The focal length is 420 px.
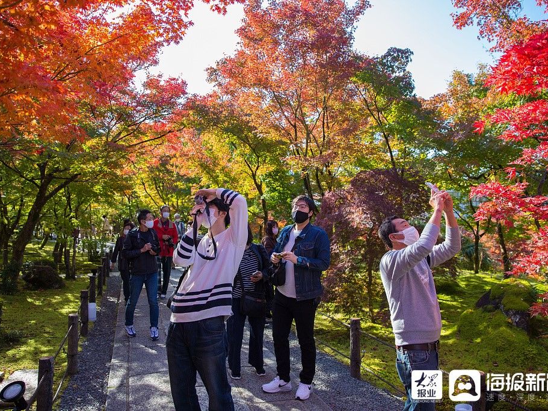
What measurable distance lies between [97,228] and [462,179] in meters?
24.8

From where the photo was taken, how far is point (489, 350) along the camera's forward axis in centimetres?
773

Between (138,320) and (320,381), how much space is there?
4.40 metres

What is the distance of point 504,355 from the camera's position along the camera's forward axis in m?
7.53

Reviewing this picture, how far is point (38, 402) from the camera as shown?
11.6 feet

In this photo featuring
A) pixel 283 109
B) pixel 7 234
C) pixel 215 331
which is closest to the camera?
pixel 215 331

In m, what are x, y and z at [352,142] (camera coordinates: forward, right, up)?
(11.81, 2.22, 1.78)

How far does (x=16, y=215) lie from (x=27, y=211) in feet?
2.34

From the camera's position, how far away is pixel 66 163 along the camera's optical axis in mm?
10654

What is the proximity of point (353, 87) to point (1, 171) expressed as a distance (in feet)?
34.7

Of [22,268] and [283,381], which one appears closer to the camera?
[283,381]

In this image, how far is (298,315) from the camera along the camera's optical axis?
172 inches

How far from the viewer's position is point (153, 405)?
175 inches

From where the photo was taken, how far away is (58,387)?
4685 mm

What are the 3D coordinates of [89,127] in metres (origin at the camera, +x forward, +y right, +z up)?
(11.38, -5.03, 2.13)

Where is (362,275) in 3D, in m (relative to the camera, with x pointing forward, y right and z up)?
(9.00, 1.90, -1.51)

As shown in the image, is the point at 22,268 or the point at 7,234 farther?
the point at 7,234

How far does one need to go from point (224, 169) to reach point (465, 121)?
28.8 feet

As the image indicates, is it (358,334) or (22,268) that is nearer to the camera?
(358,334)

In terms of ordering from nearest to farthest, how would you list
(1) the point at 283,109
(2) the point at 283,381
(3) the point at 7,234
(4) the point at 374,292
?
(2) the point at 283,381, (4) the point at 374,292, (1) the point at 283,109, (3) the point at 7,234

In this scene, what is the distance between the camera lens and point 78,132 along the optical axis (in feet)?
29.9

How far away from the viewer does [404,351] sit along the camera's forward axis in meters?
2.95

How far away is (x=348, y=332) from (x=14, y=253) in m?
10.3
